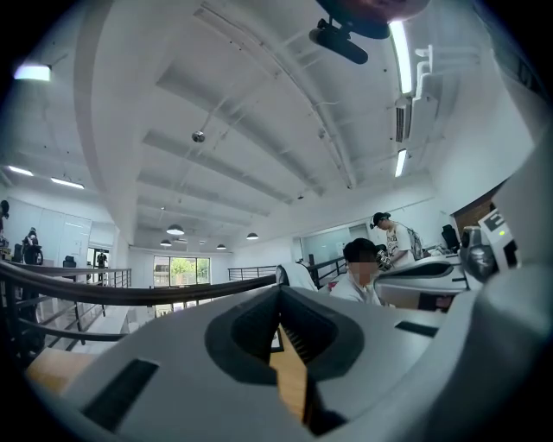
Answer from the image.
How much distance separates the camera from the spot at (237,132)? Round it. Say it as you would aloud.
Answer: Two hundred sixteen centimetres.
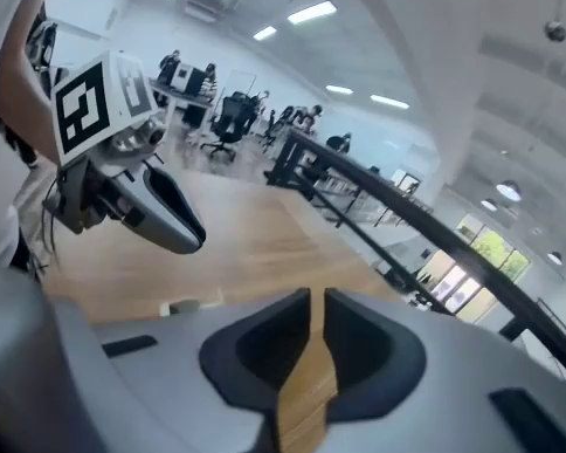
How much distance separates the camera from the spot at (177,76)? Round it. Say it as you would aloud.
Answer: Two hundred fifteen centimetres.
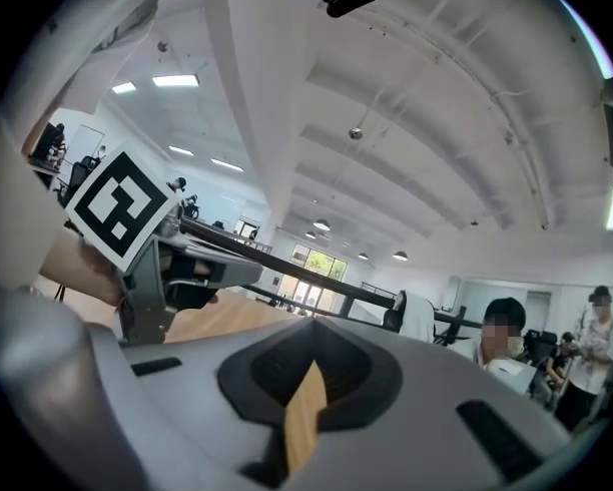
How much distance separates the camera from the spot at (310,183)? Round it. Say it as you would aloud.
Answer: Five hundred fourteen centimetres.
